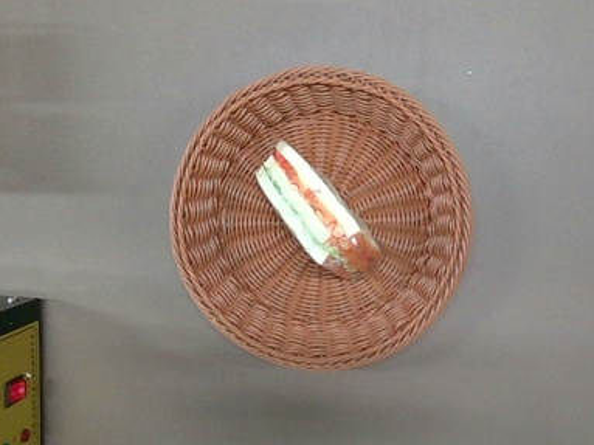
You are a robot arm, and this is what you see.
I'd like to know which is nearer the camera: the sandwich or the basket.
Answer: Going with the sandwich.
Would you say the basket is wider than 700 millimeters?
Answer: no
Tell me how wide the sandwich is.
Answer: Probably around 51 millimeters.
